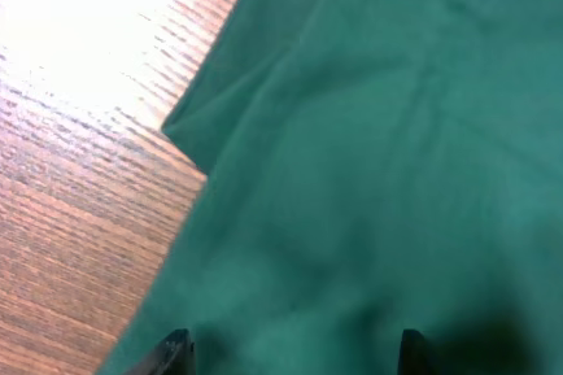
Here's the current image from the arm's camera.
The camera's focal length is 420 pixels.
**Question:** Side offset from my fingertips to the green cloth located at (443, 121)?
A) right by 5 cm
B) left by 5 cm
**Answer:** A

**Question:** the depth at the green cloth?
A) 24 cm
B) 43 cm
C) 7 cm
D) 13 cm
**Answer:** D

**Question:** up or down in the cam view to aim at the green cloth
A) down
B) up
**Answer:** B

